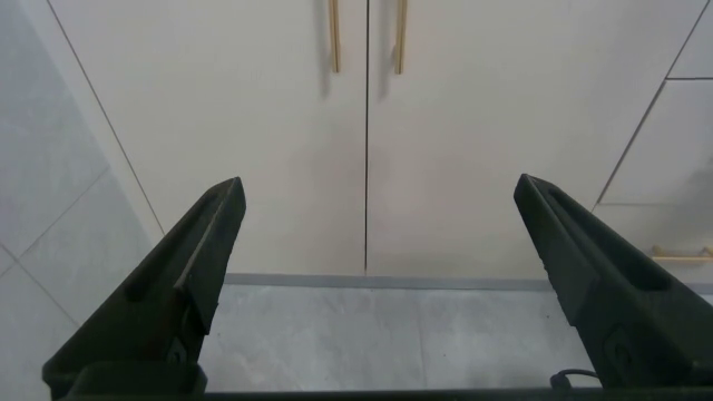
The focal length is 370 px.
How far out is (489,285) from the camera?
82.7cm

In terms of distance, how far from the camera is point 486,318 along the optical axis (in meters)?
0.78

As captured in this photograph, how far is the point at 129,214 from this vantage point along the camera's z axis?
0.62 m

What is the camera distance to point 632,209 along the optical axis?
59.8cm

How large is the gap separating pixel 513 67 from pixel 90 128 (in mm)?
593

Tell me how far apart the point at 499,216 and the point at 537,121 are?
0.592 feet

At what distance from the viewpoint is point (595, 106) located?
0.48 m

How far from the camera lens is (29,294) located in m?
0.45

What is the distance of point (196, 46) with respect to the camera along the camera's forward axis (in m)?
0.44

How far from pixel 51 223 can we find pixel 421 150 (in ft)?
1.70

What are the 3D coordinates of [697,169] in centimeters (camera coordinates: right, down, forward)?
(52.0, -5.5, 54.3)

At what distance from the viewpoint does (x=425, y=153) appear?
0.54 meters

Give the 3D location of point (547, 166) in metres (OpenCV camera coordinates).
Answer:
(0.290, -0.060, 0.546)

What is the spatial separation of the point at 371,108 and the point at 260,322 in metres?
0.54

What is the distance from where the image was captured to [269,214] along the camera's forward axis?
0.63 m

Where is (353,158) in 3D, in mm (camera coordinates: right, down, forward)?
(-3, -71, 551)

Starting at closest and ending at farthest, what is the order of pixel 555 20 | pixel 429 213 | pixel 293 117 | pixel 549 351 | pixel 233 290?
pixel 555 20
pixel 293 117
pixel 429 213
pixel 549 351
pixel 233 290

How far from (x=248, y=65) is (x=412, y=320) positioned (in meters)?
0.60

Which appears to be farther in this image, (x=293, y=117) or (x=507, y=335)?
(x=507, y=335)

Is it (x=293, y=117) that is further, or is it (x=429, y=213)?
(x=429, y=213)

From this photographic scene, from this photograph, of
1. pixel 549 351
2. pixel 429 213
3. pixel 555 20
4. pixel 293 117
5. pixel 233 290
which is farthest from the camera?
pixel 233 290

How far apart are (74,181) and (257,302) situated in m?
0.45

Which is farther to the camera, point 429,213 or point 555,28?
point 429,213
